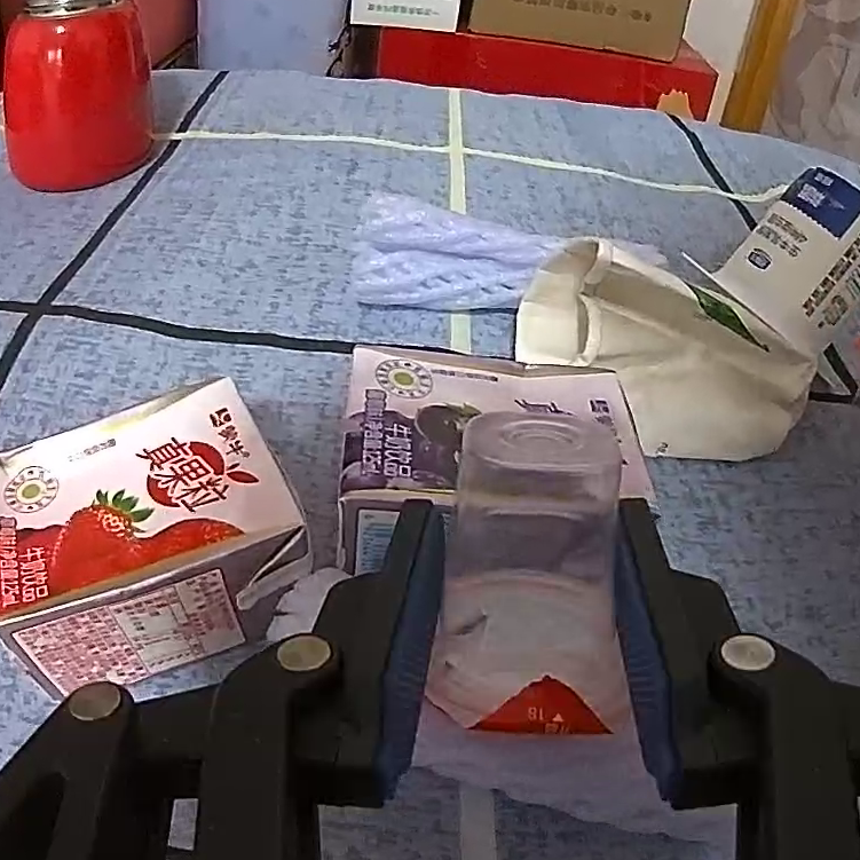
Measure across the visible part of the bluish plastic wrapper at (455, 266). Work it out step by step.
True size ≈ 3.5 cm
Endpoints: (451, 310), (462, 213)
Apparent size = √((462 - 451)² + (310 - 213)²) = 98 px
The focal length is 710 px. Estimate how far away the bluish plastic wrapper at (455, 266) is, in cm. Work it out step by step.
Distance = focal length · true size / apparent size = 710 · 3.5 / 98 = 25.4 cm
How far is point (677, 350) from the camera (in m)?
0.219
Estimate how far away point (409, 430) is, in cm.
15.7
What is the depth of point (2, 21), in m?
0.560
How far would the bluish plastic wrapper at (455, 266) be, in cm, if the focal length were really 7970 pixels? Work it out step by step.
Distance = focal length · true size / apparent size = 7970 · 3.5 / 98 = 284.6 cm
